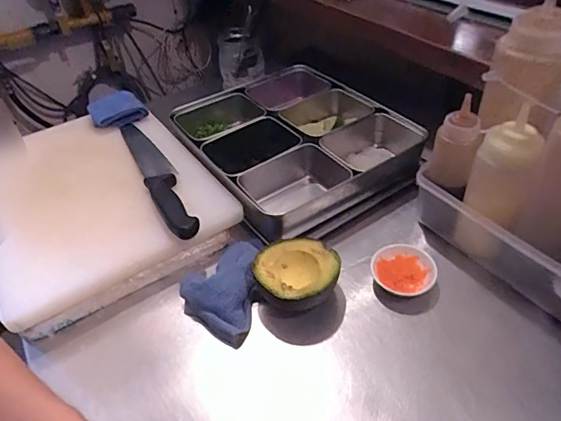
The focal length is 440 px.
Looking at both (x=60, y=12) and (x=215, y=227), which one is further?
(x=60, y=12)

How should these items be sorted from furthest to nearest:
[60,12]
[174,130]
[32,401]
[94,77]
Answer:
[94,77] → [60,12] → [174,130] → [32,401]

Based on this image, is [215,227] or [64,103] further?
[64,103]

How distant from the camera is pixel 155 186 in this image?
0.572 meters

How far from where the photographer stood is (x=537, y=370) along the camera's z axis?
0.449 meters

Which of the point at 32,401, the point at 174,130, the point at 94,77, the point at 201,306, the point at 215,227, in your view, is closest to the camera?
the point at 32,401

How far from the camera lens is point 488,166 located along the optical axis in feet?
1.554

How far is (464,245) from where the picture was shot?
54.2cm

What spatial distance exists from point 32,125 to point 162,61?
38.8cm

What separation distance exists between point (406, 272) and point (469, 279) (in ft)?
0.265

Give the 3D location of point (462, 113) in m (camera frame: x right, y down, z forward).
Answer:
(0.192, -0.102, 0.462)

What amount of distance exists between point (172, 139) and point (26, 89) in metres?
0.661

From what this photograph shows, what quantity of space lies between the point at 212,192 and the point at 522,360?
16.22 inches

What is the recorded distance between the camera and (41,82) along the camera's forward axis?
1.191 meters

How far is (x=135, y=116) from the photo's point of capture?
74.5 cm

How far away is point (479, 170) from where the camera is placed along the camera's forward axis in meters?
0.484

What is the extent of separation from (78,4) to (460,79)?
0.899 meters

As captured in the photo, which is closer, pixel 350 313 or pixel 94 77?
pixel 350 313

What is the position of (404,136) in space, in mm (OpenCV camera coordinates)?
(194, -115, 685)

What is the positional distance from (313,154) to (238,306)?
9.87 inches

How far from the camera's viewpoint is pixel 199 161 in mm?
649

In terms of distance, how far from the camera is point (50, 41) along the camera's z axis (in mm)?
1062

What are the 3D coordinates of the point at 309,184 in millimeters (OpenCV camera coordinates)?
(44, -38, 649)
